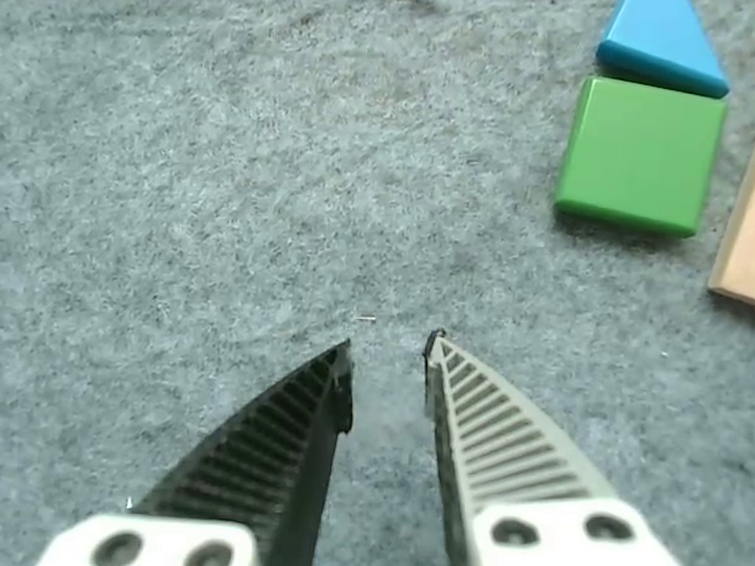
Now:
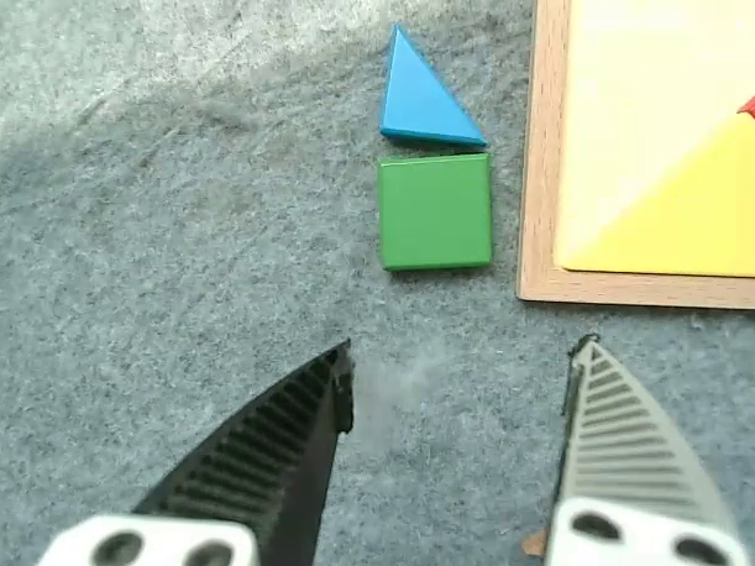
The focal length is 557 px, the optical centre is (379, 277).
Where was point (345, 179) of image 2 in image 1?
[533, 96]
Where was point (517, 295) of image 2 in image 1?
[710, 287]
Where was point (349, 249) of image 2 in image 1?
[514, 175]
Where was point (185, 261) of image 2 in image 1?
[316, 136]
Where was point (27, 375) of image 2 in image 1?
[88, 213]
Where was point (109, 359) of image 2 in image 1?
[188, 221]
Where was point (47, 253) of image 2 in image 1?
[162, 88]
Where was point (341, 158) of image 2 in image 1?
[536, 71]
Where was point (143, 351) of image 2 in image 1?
[231, 224]
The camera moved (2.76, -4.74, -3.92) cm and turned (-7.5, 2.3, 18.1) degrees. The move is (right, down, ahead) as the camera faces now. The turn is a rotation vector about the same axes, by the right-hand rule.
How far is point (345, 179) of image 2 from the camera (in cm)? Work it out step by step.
In image 1: (533, 96)
Lens distortion: small
With the camera's turn undone = (533, 96) rotated by (7.5, -2.3, -18.1) degrees = (439, -24)
Shift in y = -24 - 179 = -203 px
Pixels from centre = -24 - 277 = -301 px
Depth = (focal length · move down - pixels from centre · move ahead) / shift = (557 · (-4.74) - (-301) · (-3.92)) / (-203) = (-2640.18 - 1179.92) / (-203) = -3820.1 / (-203) = 18.8 cm
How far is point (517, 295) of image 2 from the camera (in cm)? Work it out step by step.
In image 1: (710, 287)
Lens distortion: small
With the camera's turn undone = (710, 287) rotated by (7.5, -2.3, -18.1) degrees = (662, 116)
Shift in y = 116 - 295 = -179 px
Pixels from centre = 116 - 277 = -161 px
Depth = (focal length · move down - pixels from centre · move ahead) / shift = (557 · (-4.74) - (-161) · (-3.92)) / (-179) = (-2640.18 - 631.12) / (-179) = -3271.3 / (-179) = 18.3 cm
